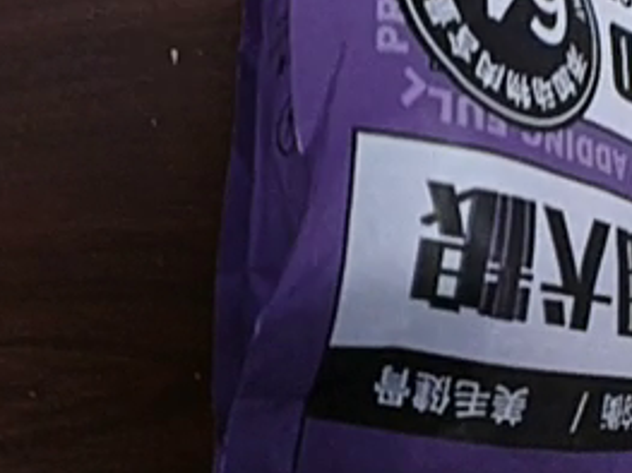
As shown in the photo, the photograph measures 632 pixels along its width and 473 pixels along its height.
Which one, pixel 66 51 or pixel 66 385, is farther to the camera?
pixel 66 51

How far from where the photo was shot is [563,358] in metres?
0.18

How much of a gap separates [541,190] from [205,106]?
123 millimetres

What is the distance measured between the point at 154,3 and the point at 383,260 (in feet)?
0.50

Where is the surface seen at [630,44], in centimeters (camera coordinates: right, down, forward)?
(8.4, -5.1, 20.3)

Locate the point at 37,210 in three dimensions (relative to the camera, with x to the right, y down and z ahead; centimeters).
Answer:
(-8.4, -0.8, 23.8)

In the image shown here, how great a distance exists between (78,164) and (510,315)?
142mm

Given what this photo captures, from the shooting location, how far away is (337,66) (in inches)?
6.43

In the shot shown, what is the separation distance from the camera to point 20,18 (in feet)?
0.85

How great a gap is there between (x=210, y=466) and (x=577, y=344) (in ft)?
0.35

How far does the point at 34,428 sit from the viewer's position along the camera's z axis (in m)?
0.22

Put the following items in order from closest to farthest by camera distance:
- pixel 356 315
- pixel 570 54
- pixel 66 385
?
1. pixel 356 315
2. pixel 570 54
3. pixel 66 385

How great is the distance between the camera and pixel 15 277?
0.23 metres

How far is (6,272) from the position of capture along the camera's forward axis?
229 millimetres

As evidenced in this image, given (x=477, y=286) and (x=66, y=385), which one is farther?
(x=66, y=385)

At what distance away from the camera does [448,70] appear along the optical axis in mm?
169

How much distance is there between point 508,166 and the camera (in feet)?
0.57

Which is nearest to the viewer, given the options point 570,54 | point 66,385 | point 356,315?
point 356,315

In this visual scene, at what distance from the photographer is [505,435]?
17.4 centimetres

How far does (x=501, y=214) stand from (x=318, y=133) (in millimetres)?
43

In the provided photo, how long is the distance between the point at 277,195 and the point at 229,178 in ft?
0.27

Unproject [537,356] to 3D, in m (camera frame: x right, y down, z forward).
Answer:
(0.049, 0.026, 0.176)

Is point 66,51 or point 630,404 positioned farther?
point 66,51
